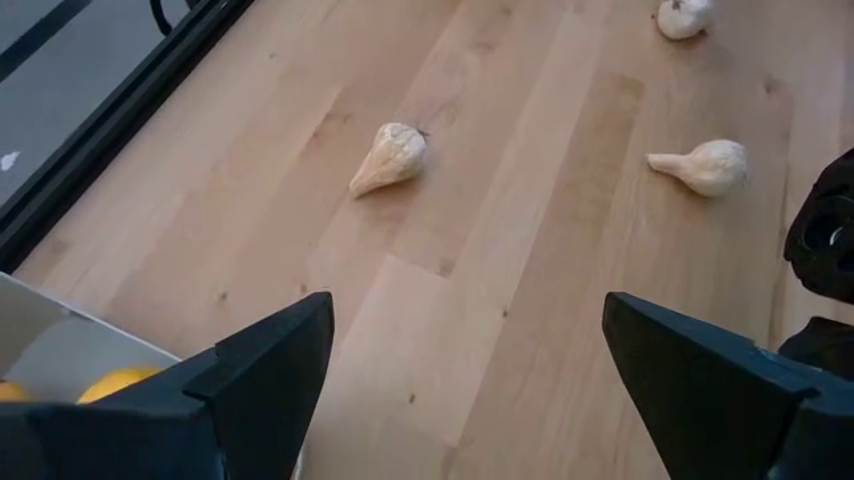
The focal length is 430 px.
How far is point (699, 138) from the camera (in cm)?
38.2
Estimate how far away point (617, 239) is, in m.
0.334
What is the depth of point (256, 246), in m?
0.297
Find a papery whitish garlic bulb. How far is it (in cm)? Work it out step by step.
Location: (683, 19)
Endpoints: (657, 20), (711, 20)
Size in pixels = 711 - 657 = 54 px
True size ≈ 4.9 cm
Depth = focal length · true size / size in pixels = 430 · 4.9 / 54 = 39.0 cm
